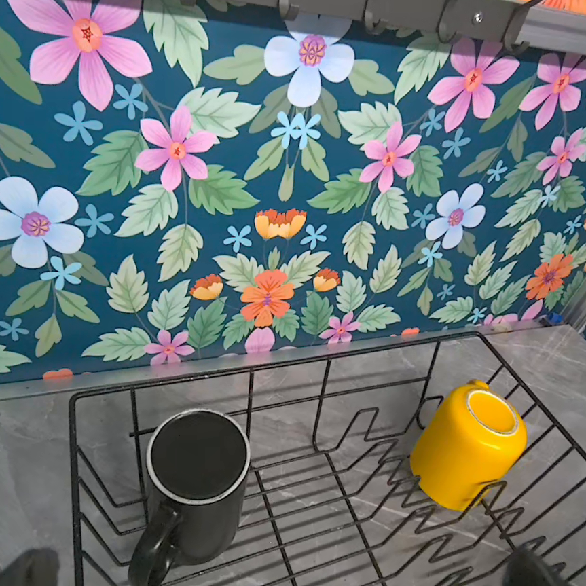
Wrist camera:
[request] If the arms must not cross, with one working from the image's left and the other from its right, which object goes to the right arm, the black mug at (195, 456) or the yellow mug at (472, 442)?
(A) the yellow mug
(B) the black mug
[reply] (A) the yellow mug
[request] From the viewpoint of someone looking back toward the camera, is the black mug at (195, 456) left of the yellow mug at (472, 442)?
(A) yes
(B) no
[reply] (B) no
